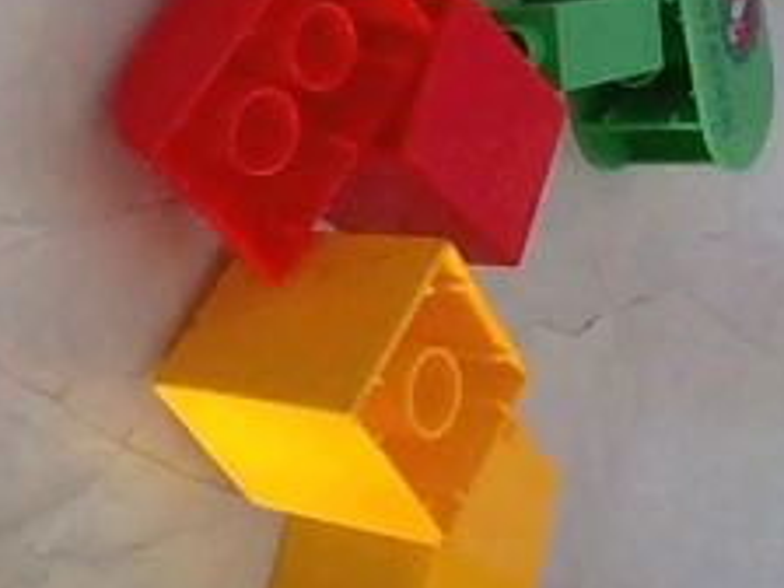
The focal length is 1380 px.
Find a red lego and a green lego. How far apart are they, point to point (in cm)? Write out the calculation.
Red lego: pixel (274, 61), depth ≈ 19.7 cm
Green lego: pixel (603, 36), depth ≈ 25.1 cm
Offset across the image ≈ 5.8 cm
Depth offset = 25.1 − 19.7 = 5.4 cm
Total distance = √(offset across the image² + depth offset²) = √(5.8² + 5.4²) = 7.9 cm
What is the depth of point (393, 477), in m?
0.188
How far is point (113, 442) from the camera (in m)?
0.203
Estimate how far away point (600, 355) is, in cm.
31.5
